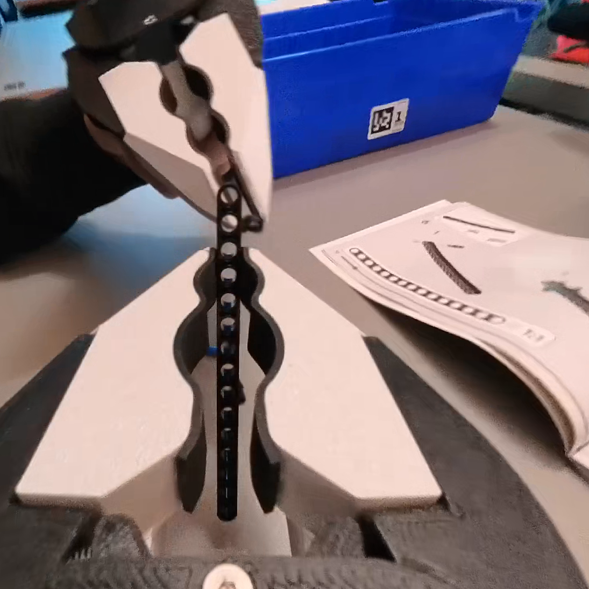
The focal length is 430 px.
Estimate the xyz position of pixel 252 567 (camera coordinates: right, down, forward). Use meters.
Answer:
(-0.006, 0.033, 0.052)

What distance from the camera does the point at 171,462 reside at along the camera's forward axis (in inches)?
2.62

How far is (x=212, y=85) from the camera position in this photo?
170mm

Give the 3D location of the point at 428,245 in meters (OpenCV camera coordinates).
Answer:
(0.085, -0.034, 0.312)

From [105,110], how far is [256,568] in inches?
7.03

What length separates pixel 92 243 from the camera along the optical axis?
0.33 metres

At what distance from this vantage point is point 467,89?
44.2cm

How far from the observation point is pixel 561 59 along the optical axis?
7.864 feet

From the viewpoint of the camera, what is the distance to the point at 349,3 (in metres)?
0.54

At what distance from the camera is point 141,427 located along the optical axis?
0.07m

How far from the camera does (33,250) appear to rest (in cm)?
31.7

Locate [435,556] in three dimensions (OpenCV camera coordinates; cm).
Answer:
(1.7, 3.4, 6.1)

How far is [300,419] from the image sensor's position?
7.7cm
